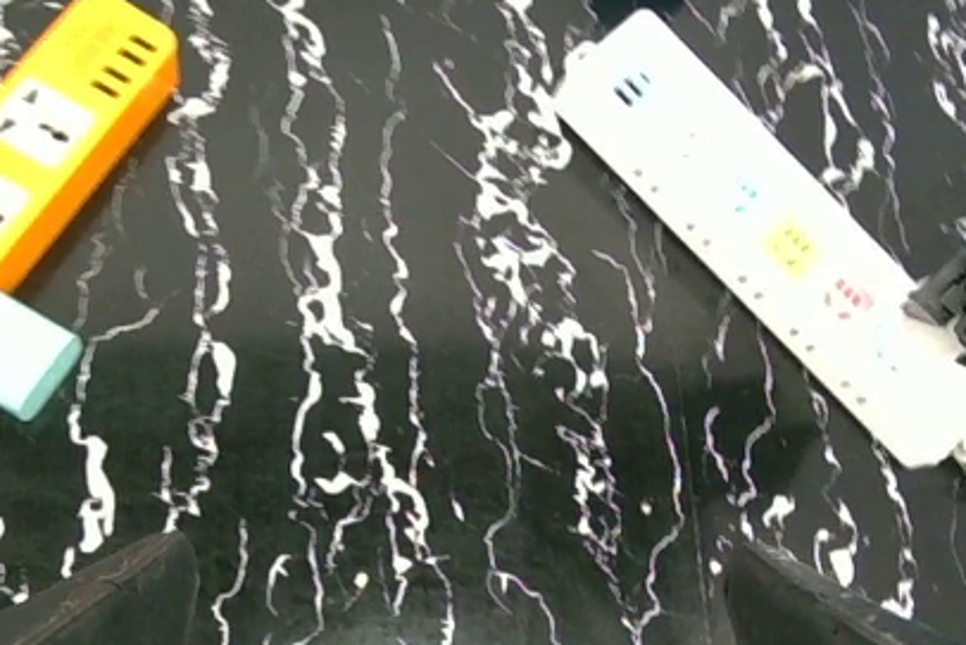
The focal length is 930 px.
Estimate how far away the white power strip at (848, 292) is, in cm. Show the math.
Actual size ≈ 8.3 cm
Opposite edges: (791, 350), (888, 254)
Size in the image = √((888 − 791)² + (350 − 254)²) = 136 px
Depth = focal length × actual size ÷ size in the image = 930 × 8.3 ÷ 136 = 56.8 cm
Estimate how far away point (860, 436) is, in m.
0.539
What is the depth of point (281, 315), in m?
0.461
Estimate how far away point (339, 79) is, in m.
0.501
